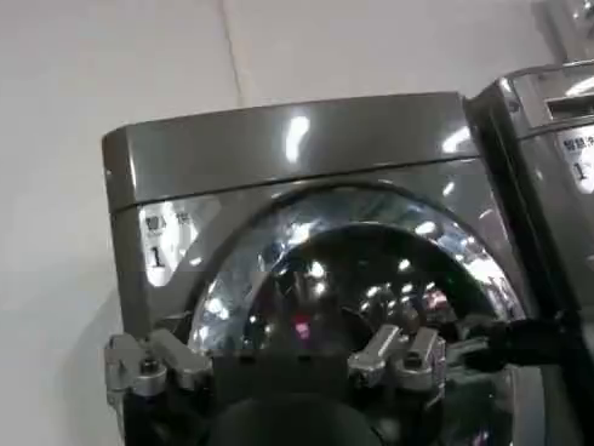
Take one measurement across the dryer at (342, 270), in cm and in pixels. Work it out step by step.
Real span ≈ 67.7 cm
Edges: (118, 273), (519, 268)
Span in pixels = √((519 − 118)² + (273 − 268)²) = 401 px
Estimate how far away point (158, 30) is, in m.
1.507
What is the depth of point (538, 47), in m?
1.803
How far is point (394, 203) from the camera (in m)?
0.644
